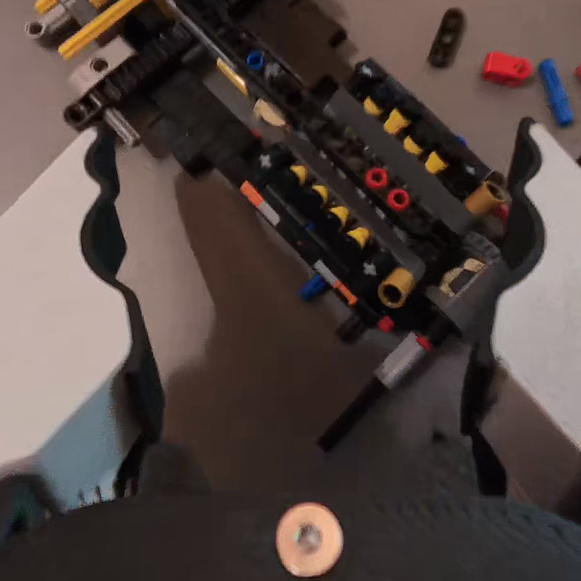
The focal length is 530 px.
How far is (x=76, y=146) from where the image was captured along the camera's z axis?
0.113m

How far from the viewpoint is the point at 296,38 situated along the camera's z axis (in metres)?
0.159

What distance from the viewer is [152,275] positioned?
0.170 metres

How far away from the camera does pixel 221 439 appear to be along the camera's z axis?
16.6 cm

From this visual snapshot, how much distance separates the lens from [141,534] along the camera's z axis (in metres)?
0.057

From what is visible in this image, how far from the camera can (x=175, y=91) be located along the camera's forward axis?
0.161 metres

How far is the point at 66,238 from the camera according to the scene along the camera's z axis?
9.2 centimetres

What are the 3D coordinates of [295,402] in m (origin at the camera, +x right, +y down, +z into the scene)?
(0.002, 0.030, 0.167)

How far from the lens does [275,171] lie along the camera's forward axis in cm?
14.2

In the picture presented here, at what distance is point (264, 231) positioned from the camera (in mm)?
170
